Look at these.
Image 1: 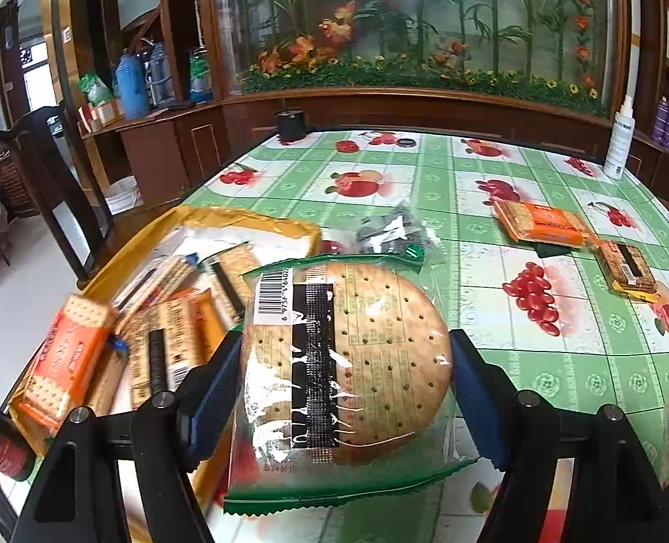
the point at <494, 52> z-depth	94 cm.
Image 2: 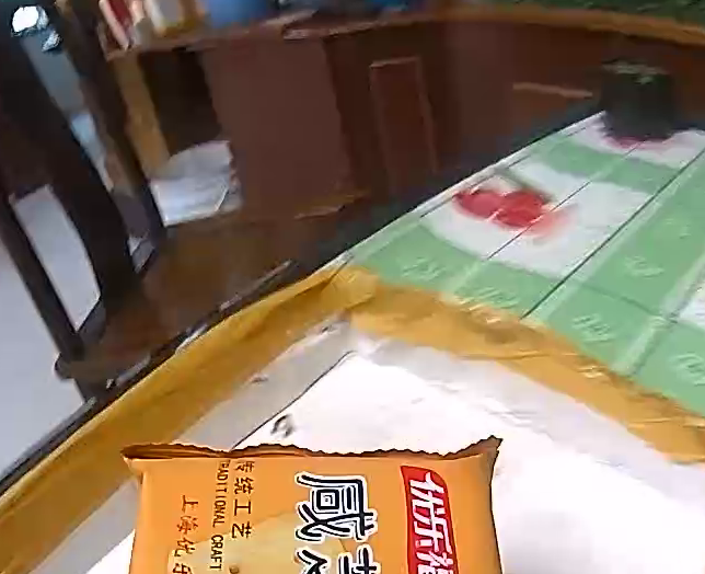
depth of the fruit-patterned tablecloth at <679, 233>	37 cm.
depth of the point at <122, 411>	22 cm.
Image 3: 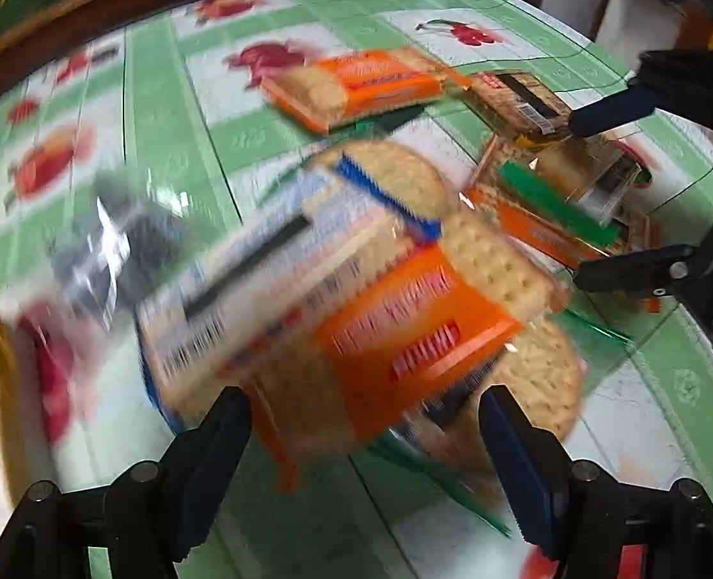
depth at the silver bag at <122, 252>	15 cm.
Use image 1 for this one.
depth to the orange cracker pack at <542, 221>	29 cm.
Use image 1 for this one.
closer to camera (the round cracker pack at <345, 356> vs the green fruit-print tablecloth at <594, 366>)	The round cracker pack.
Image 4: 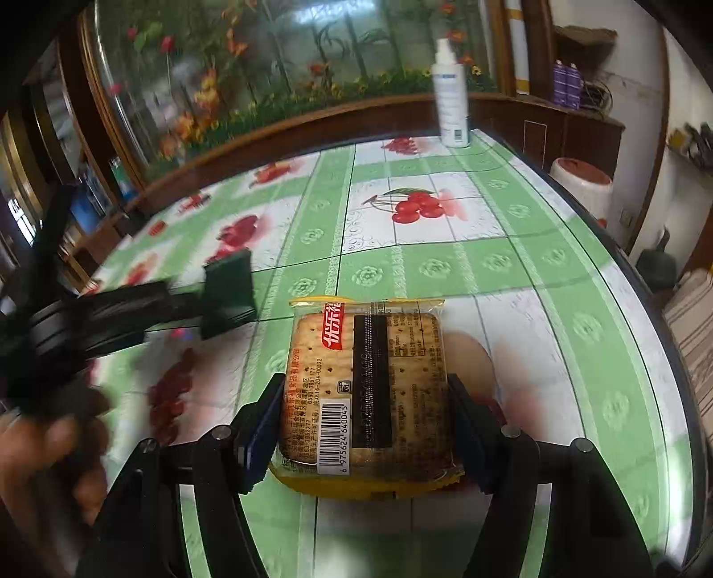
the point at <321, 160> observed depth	39 cm.
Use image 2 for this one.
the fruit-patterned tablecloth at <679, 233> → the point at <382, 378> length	22 cm.
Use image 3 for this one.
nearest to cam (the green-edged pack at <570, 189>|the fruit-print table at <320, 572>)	The fruit-print table.
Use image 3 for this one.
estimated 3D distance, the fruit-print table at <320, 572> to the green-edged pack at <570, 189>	20 cm.
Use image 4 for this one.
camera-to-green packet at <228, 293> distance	21 cm.
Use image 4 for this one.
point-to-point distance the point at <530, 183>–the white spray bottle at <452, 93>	17 cm.
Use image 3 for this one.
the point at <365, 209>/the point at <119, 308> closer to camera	The point at <365, 209>.
